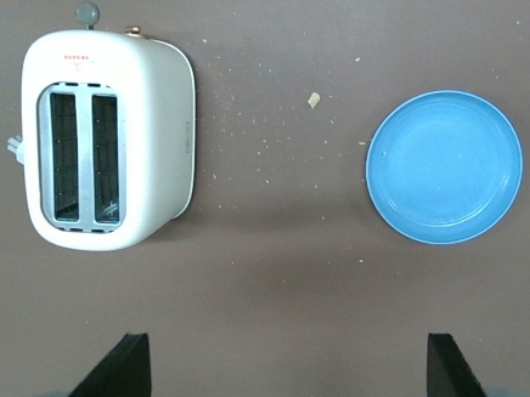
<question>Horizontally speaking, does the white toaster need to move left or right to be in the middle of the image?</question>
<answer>right</answer>
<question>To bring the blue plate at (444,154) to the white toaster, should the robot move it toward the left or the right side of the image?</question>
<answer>left</answer>
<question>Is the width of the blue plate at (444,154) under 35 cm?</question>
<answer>Yes</answer>
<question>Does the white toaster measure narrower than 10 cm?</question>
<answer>No</answer>
